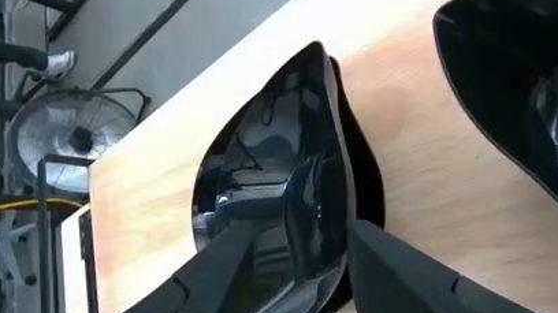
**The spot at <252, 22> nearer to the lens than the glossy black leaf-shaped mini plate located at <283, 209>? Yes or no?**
No

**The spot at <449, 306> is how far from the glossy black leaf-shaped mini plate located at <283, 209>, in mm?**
83 mm

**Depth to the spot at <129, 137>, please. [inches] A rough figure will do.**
11 in

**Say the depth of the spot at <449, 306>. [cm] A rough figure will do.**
6 cm

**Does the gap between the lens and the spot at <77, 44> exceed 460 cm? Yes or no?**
No

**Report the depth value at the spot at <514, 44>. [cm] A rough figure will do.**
11 cm

